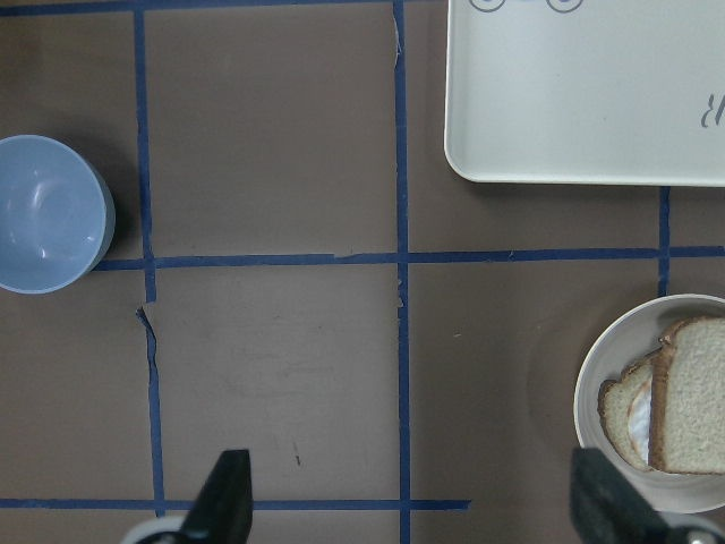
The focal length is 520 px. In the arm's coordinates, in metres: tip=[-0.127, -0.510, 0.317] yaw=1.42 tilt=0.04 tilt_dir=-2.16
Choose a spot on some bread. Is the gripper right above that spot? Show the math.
Bread: pixel (688, 373)
Spot straight below the gripper: (391, 303)
Offset right in the image ≈ 0.254 m
Offset up in the image ≈ -0.059 m
Image right, in the arm's axes = (cos(yaw), sin(yaw)) = (cos(1.42), sin(1.42)) = (0.150, 0.989)
Image up, in the arm's axes = (-sin(yaw), cos(yaw)) = (-0.989, 0.150)
Move = offset right · image right + offset up · image up = 0.254 · (0.150, 0.989) + (-0.059) · (-0.989, 0.150) = (0.096, 0.242) m
Goal = tip + move = (-0.127, -0.510) + (0.096, 0.242) = (-0.031, -0.268) m
Distance to move = √(0.096² + 0.242²) = 0.260 m
Lined up (within 0.02 m)? 0.260 ≥ 0.02, so no
